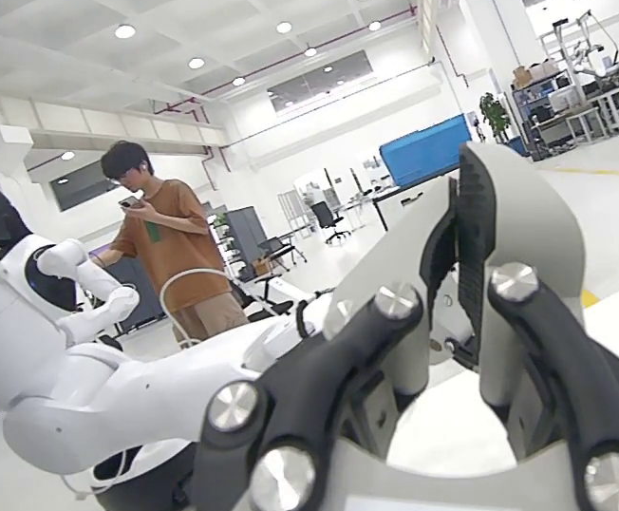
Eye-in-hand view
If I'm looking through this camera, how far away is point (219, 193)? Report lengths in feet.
23.0 feet
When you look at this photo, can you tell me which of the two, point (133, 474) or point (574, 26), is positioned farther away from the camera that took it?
Point (574, 26)
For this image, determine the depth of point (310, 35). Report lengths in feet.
21.6 feet
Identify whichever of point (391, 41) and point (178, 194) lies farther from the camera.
Point (391, 41)
